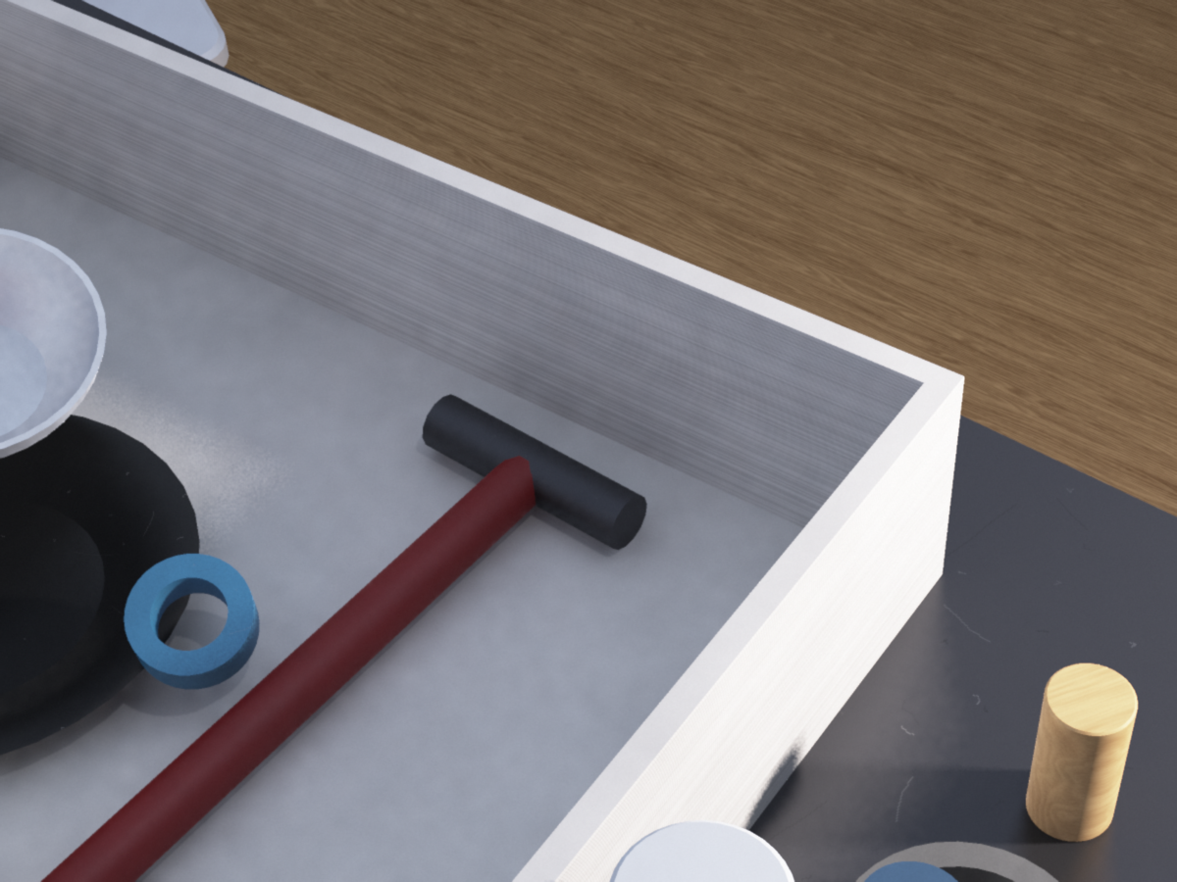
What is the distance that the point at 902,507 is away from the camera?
85.5 cm

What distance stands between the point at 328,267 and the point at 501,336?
10.7 cm

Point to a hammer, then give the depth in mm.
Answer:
[362, 628], 899 mm

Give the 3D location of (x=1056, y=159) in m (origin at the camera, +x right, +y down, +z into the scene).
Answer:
(0.571, -0.344, 2.613)

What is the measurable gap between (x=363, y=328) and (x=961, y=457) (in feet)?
0.987

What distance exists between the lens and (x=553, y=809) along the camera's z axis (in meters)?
0.858

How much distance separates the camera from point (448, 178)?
3.147ft

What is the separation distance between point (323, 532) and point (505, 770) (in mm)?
160

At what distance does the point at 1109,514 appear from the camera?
3.155ft

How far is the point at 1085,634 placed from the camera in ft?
2.998

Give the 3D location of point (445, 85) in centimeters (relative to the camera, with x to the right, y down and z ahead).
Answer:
(-18.5, -46.0, 277.3)

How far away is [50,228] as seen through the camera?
113.2 cm

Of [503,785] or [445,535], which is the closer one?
[503,785]

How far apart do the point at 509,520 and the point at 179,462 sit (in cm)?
16.8

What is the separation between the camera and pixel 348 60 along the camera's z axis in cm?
282.2

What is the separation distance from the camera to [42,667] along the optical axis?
91.6 cm

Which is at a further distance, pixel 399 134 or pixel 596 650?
pixel 399 134

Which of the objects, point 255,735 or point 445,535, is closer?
point 255,735
